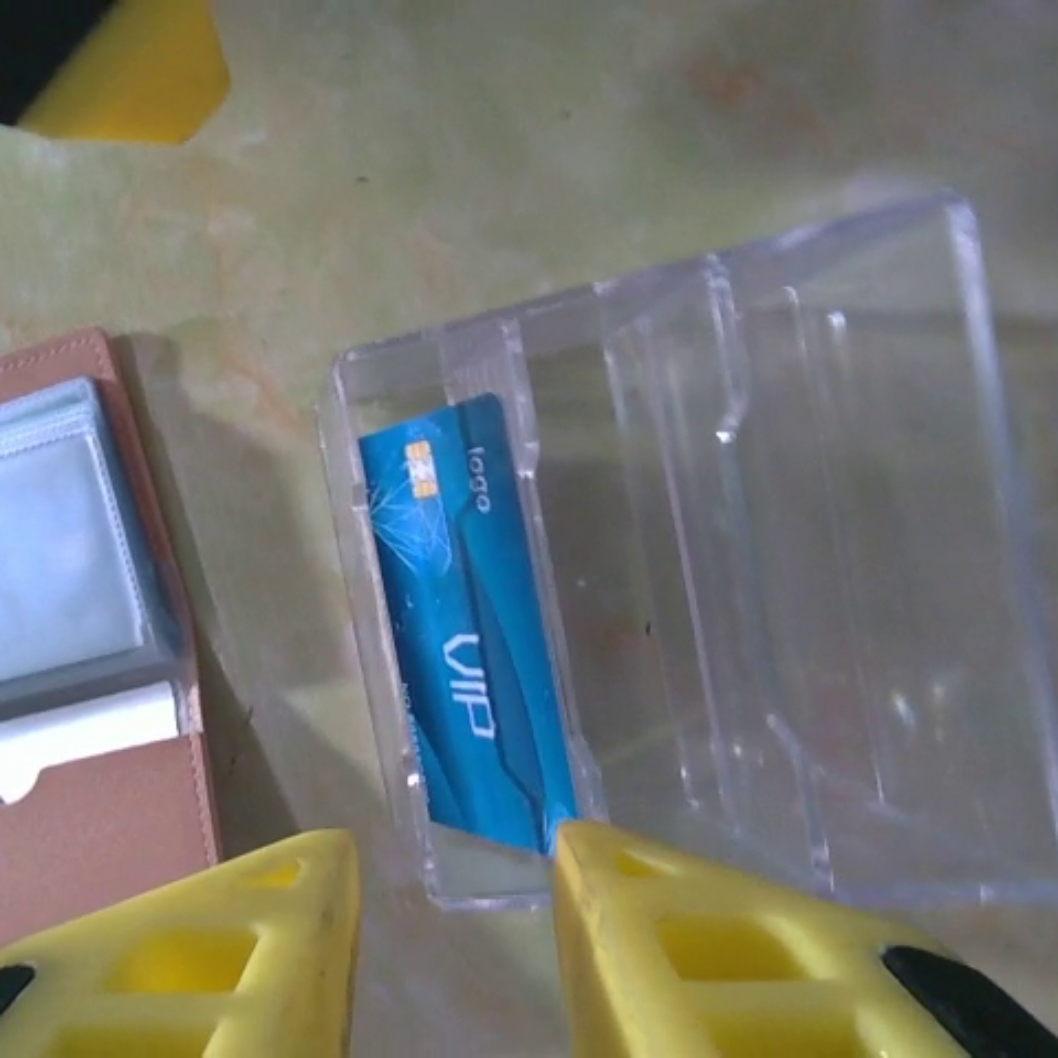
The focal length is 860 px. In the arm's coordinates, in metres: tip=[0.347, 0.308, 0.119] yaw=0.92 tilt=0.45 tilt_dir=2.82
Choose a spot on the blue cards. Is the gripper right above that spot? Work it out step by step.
Blue cards: pixel (459, 642)
Spot straight below the gripper: (512, 722)
Offset right in the image ≈ -0.011 m
Offset up in the image ≈ 0.013 m
Image right, in the arm's axes = (cos(yaw), sin(yaw)) = (cos(0.92), sin(0.92)) = (0.606, 0.796)
Image up, in the arm's axes = (-sin(yaw), cos(yaw)) = (-0.796, 0.606)
Move = offset right × image right + offset up × image up = -0.011 × (0.606, 0.796) + 0.013 × (-0.796, 0.606) = (-0.017, -0.001) m
Target = tip + move = (0.347, 0.308) + (-0.017, -0.001) = (0.330, 0.307) m
Length of the move = √((-0.017)² + (-0.001)²) = 0.017 m
Lined up (within 0.02 m)? 0.017 < 0.02, so yes
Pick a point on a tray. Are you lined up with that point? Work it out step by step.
Tray: pixel (832, 618)
Spot straight below the gripper: (512, 722)
Offset right in the image ≈ 0.066 m
Offset up in the image ≈ 0.014 m
Image right, in the arm's axes = (cos(yaw), sin(yaw)) = (cos(0.92), sin(0.92)) = (0.606, 0.796)
Image up, in the arm's axes = (-sin(yaw), cos(yaw)) = (-0.796, 0.606)
Move = offset right × image right + offset up × image up = 0.066 × (0.606, 0.796) + 0.014 × (-0.796, 0.606) = (0.029, 0.061) m
Target = tip + move = (0.347, 0.308) + (0.029, 0.061) = (0.376, 0.369) m
Length of the move = √(0.029² + 0.061²) = 0.068 m
Lined up (within 0.02 m)? 0.068 ≥ 0.02, so no
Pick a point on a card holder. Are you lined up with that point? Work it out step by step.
Card holder: pixel (18, 882)
Spot straight below the gripper: (512, 722)
Offset right in the image ≈ -0.121 m
Offset up in the image ≈ -0.046 m
Image right, in the arm's axes = (cos(yaw), sin(yaw)) = (cos(0.92), sin(0.92)) = (0.606, 0.796)
Image up, in the arm's axes = (-sin(yaw), cos(yaw)) = (-0.796, 0.606)
Move = offset right × image right + offset up × image up = -0.121 × (0.606, 0.796) + (-0.046) × (-0.796, 0.606) = (-0.037, -0.124) m
Target = tip + move = (0.347, 0.308) + (-0.037, -0.124) = (0.310, 0.184) m
Length of the move = √((-0.037)² + (-0.124)²) = 0.129 m
Lined up (within 0.02 m)? 0.129 ≥ 0.02, so no
